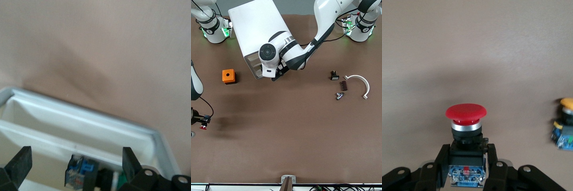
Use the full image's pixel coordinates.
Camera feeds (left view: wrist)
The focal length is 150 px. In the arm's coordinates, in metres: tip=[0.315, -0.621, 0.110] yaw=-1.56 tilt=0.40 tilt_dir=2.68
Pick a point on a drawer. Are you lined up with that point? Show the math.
Drawer: at (57, 131)
Going straight down, the gripper lands at: (93, 104)
Error right in the picture ≈ -0.061 m
Error up in the picture ≈ -0.046 m
Picture right, in the arm's axes = (cos(yaw), sin(yaw)) = (cos(-1.56), sin(-1.56)) = (0.011, -1.000)
Picture up, in the arm's axes = (-sin(yaw), cos(yaw)) = (1.000, 0.011)
Move = error right × picture right + error up × picture up = -0.061 × (0.011, -1.000) + (-0.046) × (1.000, 0.011) = (-0.047, 0.060) m
Goal = tip + move = (0.315, -0.621) + (-0.047, 0.060) = (0.268, -0.561) m
Length of the move = √((-0.047)² + 0.060²) = 0.076 m
Lined up (within 0.02 m)? 0.076 ≥ 0.02, so no
